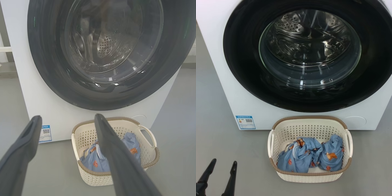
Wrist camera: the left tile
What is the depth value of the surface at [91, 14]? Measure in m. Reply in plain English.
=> The distance between the lens and the surface at [91, 14] is 0.371 m.
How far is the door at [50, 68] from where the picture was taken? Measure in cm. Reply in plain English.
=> The door at [50, 68] has a depth from the camera of 35.8 cm.
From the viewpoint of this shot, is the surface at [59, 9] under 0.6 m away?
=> yes
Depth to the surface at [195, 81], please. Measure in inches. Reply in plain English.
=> Relative to the camera, the surface at [195, 81] sits at a depth of 52.5 in.
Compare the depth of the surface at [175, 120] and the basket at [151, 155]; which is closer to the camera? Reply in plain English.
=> Of the basket at [151, 155] and the surface at [175, 120], the one nearer the lens is the basket at [151, 155].
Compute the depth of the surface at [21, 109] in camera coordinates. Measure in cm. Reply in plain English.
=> The distance from the camera to the surface at [21, 109] is 74.0 cm.
